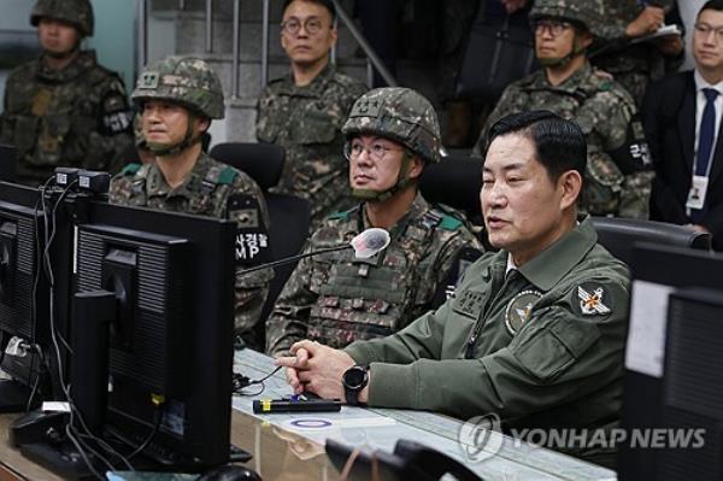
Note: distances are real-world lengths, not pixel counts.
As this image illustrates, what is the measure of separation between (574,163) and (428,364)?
1.84ft

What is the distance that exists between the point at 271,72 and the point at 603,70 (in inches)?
78.2

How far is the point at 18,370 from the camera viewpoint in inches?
105

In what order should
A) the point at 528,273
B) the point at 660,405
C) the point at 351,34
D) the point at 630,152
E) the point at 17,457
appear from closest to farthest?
the point at 660,405 → the point at 17,457 → the point at 528,273 → the point at 630,152 → the point at 351,34

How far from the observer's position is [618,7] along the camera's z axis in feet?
17.8

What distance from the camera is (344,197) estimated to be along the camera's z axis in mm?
5496

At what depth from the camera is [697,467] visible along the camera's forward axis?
149cm

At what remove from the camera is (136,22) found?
23.2 feet

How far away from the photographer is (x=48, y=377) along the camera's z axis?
2.54 m

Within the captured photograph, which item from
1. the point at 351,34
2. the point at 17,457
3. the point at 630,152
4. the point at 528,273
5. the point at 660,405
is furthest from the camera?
the point at 351,34

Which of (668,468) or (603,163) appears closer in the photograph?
(668,468)

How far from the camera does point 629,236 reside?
296cm

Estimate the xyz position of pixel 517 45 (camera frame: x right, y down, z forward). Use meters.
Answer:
(0.71, -0.88, 5.88)

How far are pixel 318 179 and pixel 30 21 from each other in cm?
208

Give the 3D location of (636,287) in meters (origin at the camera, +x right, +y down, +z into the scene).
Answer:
(0.32, 0.06, 1.53)

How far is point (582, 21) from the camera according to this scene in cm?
498

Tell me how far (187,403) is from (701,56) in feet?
11.2

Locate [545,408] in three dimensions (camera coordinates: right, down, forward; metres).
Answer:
(0.37, 0.34, 2.64)

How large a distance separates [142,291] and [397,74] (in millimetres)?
4983

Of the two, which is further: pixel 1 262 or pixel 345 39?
pixel 345 39

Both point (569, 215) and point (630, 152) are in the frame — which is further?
point (630, 152)

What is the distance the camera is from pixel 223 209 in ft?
14.1

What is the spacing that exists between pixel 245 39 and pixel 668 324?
5.61 meters
